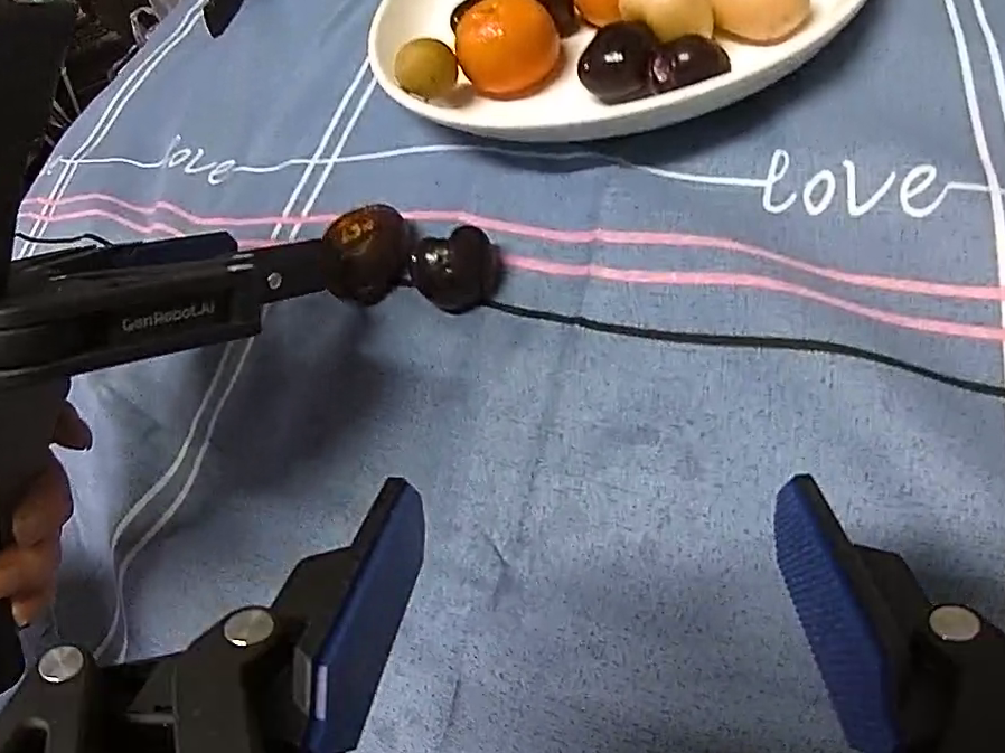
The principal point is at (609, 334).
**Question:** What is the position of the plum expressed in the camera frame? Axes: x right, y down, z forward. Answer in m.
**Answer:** (-0.054, -0.018, 0.240)

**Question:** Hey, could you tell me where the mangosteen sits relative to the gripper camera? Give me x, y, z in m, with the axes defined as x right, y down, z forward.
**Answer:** (-0.092, -0.023, 0.252)

